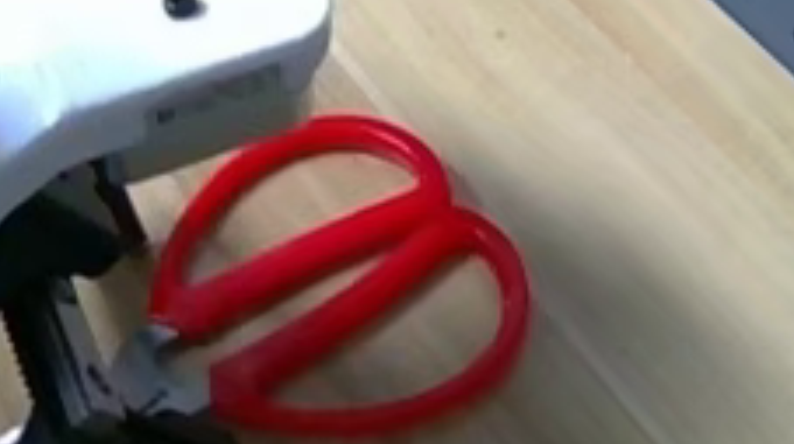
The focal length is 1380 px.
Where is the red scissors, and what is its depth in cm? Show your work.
Position in the image: (421, 228)
Endpoints: (165, 244), (529, 317)
Apparent size = √((529 - 165)² + (317 - 244)²) = 371 px
Real size ≈ 9.1 cm
Depth = focal length · real size / apparent size = 1380 · 9.1 / 371 = 33.8 cm
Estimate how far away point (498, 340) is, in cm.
32.2
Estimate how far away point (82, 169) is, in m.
0.267
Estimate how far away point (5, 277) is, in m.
0.261
